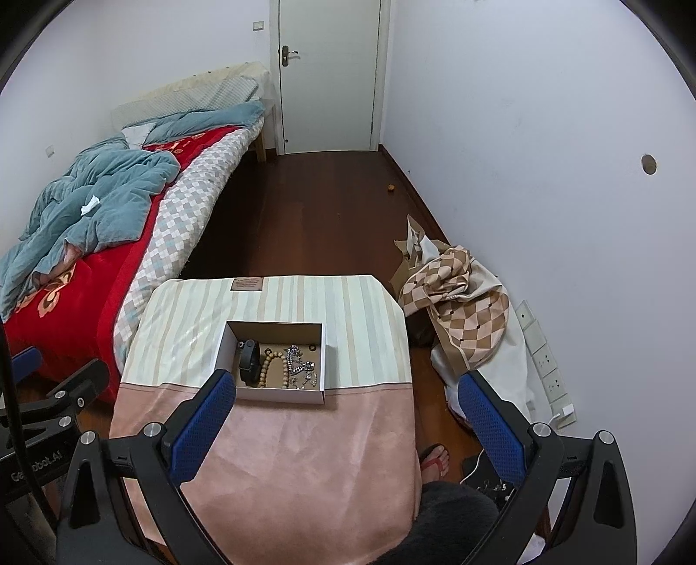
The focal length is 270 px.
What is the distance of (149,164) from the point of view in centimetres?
78.7

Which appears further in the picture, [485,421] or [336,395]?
[336,395]

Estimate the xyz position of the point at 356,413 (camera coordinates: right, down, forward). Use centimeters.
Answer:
(1.6, 20.0, 42.1)

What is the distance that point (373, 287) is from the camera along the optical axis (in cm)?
59.0

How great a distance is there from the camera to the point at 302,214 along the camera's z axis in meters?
1.562

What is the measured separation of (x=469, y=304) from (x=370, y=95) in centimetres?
203.2

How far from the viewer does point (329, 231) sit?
4.789 ft

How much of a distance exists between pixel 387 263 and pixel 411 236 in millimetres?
285

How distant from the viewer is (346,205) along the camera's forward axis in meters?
1.639

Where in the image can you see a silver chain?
(300,367)

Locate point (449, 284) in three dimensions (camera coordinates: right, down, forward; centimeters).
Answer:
(34.0, -3.5, 84.4)

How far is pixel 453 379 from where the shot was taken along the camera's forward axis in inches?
32.08

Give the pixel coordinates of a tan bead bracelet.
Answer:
(273, 367)

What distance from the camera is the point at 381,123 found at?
2074 mm

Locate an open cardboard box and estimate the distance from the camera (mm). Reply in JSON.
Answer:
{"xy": [226, 347], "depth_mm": 439}

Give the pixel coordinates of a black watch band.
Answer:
[249,360]

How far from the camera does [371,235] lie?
1455mm

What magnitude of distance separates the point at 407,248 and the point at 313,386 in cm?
76.4

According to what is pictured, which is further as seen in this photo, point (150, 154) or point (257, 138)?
point (257, 138)

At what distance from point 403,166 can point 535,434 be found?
205.0 cm

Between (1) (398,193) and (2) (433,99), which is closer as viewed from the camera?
(2) (433,99)
